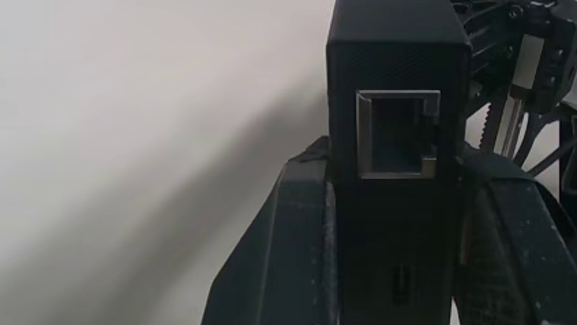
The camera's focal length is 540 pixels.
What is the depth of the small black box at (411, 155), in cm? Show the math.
Real span ~ 1.9 cm
Edges: (330, 155), (459, 155)
Span in pixels = 459 - 330 = 129 px
Distance = focal length * real span / span in pixels = 540 * 1.9 / 129 = 8.0 cm
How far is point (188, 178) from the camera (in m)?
0.214
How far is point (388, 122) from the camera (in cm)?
8.1
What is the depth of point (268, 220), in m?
0.073
